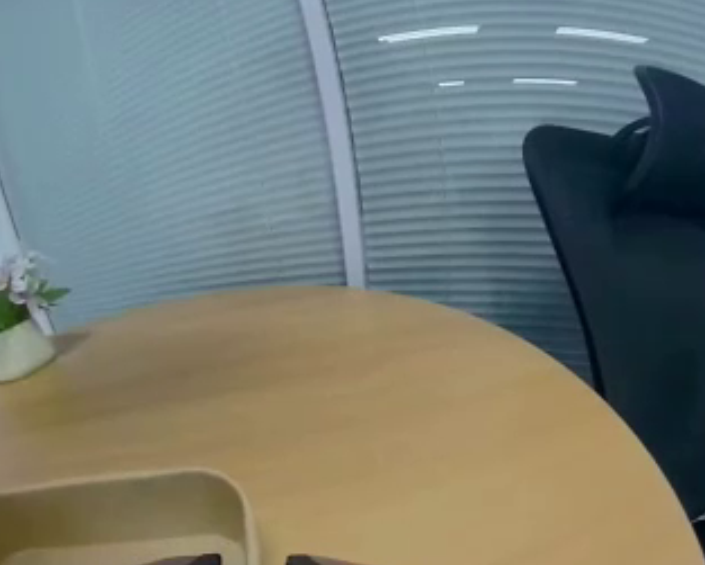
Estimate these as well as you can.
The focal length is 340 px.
What's the range from the camera to the container near <66, 518>? Reply in plain English.
I'd say 90 mm.
How far off is the spot at <100, 534> from the container near <66, 518>? Reply in plain English.
Best guess: 18 mm.
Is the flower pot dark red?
No, it's a pale, whitish color.
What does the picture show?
A rounded wooden table with a tan tray and a potted flower on it, next to a dark chair and glass panels with blinds.
